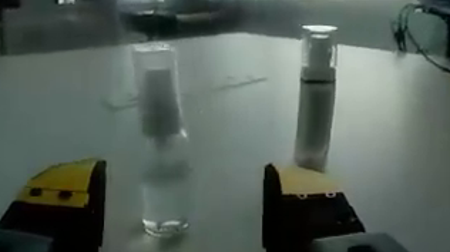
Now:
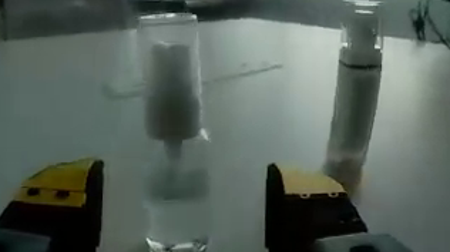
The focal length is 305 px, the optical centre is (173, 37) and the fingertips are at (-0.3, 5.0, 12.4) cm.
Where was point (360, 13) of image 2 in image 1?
[316, 37]
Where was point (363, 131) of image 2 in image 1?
[321, 139]
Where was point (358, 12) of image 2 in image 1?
[314, 36]
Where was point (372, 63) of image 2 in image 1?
[327, 79]
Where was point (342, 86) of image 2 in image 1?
[302, 99]
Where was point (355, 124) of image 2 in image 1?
[313, 133]
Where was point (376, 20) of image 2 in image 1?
[331, 42]
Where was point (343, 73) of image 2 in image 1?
[303, 87]
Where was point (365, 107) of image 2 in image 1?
[322, 118]
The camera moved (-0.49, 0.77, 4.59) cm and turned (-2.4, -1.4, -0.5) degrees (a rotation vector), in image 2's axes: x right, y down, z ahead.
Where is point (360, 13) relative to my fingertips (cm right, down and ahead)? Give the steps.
Same point in image 1: (316, 37)
Lens distortion: too large to triangulate
Depth by eye: about 17.0 cm
Right of the camera: about 12.2 cm
Down from the camera: about -1.5 cm
From the fingertips = (right, down, depth) - fingertips = (12.2, -1.5, 17.0) - (-0.3, 5.0, 12.4) = (12.5, -6.5, 4.6) cm
If I closed now, would that point be between the fingertips? no
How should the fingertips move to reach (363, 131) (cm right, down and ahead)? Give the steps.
Same point in image 1: (321, 139)
Lens distortion: too large to triangulate
Depth by eye: about 17.1 cm
Right of the camera: about 13.0 cm
Down from the camera: about 6.5 cm
From the fingertips = (right, down, depth) - fingertips = (13.0, 6.5, 17.1) - (-0.3, 5.0, 12.4) = (13.3, 1.5, 4.7) cm
If I closed now, would that point be between the fingertips? no
